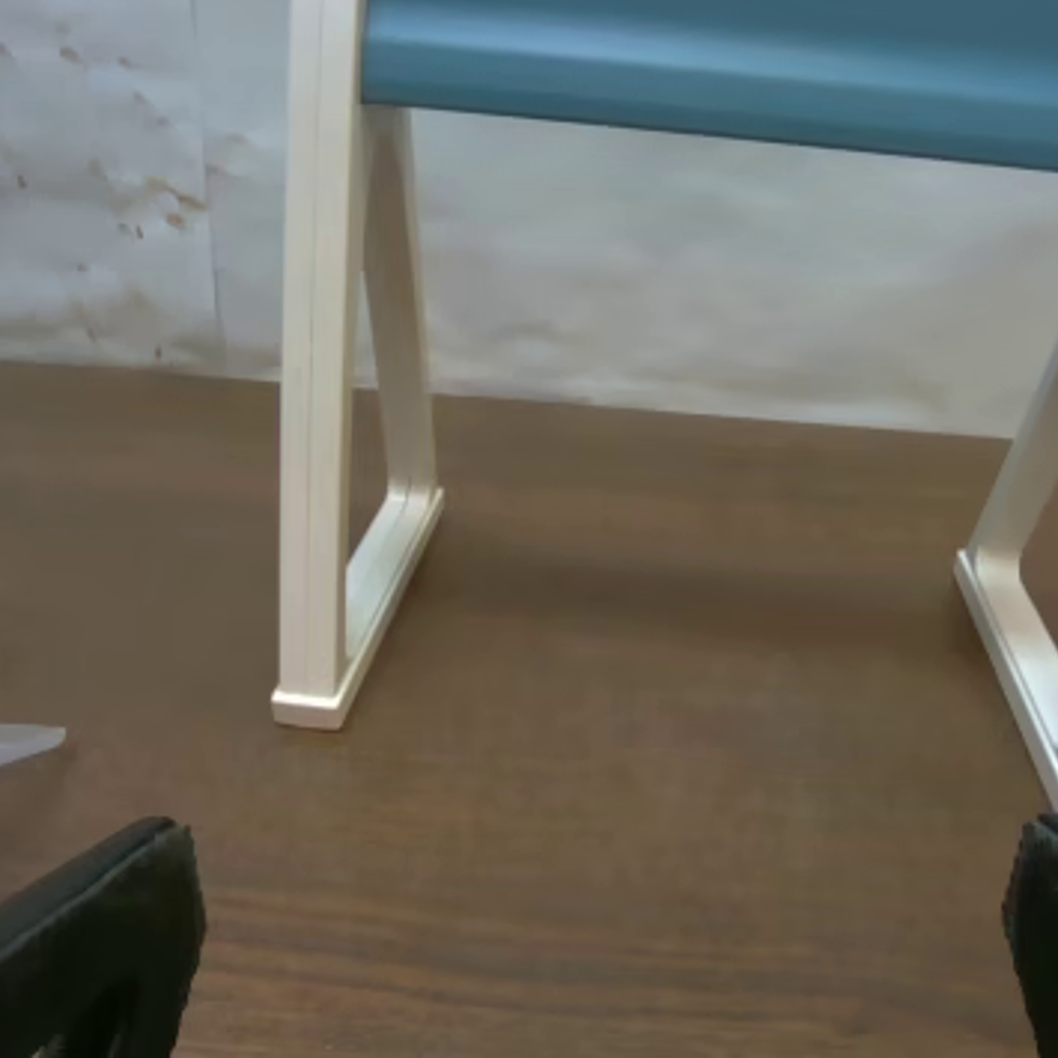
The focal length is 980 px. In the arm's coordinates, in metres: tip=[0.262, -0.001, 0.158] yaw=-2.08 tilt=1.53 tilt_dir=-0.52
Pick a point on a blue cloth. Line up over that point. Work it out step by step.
Blue cloth: at (1020, 75)
Going straight down, the gripper lands: below the image
Gap right in the image ≈ 0.112 m
Gap up in the image ≈ 0.239 m
Image right, in the arm's axes = (cos(yaw), sin(yaw)) = (cos(-2.08), sin(-2.08)) = (-0.487, -0.873)
Image up, in the arm's axes = (-sin(yaw), cos(yaw)) = (0.873, -0.487)
Move = gap right × image right + gap up × image up = 0.112 × (-0.487, -0.873) + 0.239 × (0.873, -0.487) = (0.154, -0.214) m
New position = tip + move = (0.262, -0.001) + (0.154, -0.214) = (0.416, -0.215) m
Distance to move = √(0.154² + (-0.214)²) = 0.264 m
Lined up before the move (within 0.02 m)? 0.264 ≥ 0.02, so no
